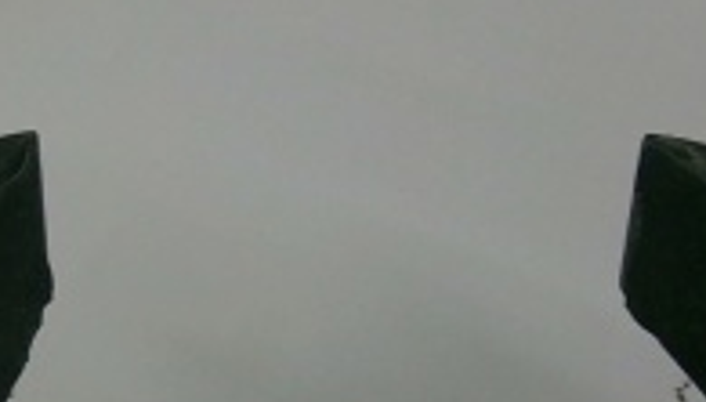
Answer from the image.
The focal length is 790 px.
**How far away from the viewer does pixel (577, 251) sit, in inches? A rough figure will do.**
9 in

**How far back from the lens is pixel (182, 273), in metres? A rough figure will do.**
0.21 m

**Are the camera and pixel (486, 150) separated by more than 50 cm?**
nope

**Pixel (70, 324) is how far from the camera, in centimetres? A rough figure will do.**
21 cm

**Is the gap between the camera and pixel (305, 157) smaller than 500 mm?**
yep

